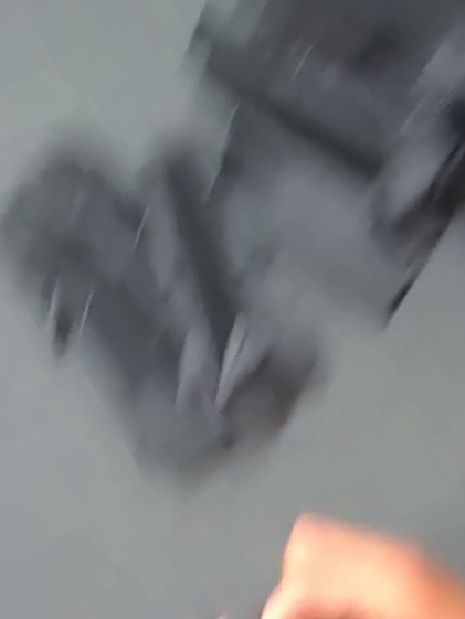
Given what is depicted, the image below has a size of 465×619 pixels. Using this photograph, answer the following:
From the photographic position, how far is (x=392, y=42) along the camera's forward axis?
0.435 m

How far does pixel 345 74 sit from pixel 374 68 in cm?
2.1

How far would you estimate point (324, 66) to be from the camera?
0.464m

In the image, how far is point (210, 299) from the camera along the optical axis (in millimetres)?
390

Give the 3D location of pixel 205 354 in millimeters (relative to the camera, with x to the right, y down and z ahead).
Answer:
(-15, 29, 381)

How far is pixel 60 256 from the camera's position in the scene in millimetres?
438

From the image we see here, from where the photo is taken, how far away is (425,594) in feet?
0.812

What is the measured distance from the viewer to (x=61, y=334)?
1.382ft

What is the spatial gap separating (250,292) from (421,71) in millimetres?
168

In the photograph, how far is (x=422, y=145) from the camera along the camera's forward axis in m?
0.443

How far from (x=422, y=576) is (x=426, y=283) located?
252mm

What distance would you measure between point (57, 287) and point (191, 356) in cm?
10.5

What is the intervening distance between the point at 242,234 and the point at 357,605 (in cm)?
28.2

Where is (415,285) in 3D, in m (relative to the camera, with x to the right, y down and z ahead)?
(0.128, -0.013, 0.463)

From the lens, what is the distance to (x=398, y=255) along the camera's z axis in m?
0.456

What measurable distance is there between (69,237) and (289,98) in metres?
0.183

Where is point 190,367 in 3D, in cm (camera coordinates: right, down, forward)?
(-2.5, 3.8, 38.7)

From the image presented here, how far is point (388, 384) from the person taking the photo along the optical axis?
0.444 meters
